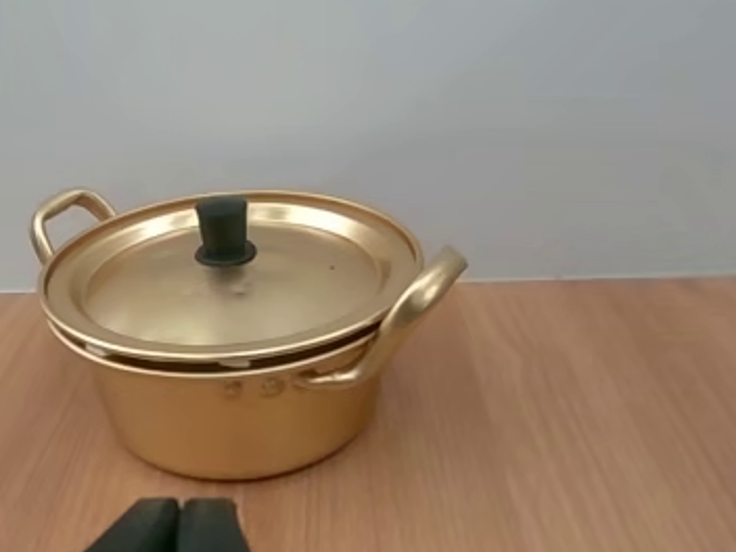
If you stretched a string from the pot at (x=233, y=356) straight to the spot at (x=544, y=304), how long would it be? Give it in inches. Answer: The distance separating the pot at (x=233, y=356) and the spot at (x=544, y=304) is roughly 9.5 in.
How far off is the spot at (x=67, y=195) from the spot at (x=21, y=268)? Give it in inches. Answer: A straight line from the spot at (x=21, y=268) to the spot at (x=67, y=195) would be 5.1 in long.
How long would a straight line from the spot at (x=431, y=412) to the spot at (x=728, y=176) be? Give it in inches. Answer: The real-world distance between the spot at (x=431, y=412) and the spot at (x=728, y=176) is approximately 9.2 in.
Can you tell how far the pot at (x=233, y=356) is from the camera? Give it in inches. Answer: Measured from the camera, the pot at (x=233, y=356) is 11.3 in away.
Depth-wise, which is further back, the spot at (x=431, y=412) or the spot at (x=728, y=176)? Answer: Comparing the spot at (x=431, y=412) with the spot at (x=728, y=176), the object at greater depth is the spot at (x=728, y=176).
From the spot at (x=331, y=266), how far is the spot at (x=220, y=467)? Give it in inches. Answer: The actual distance between the spot at (x=331, y=266) and the spot at (x=220, y=467) is close to 3.9 in.
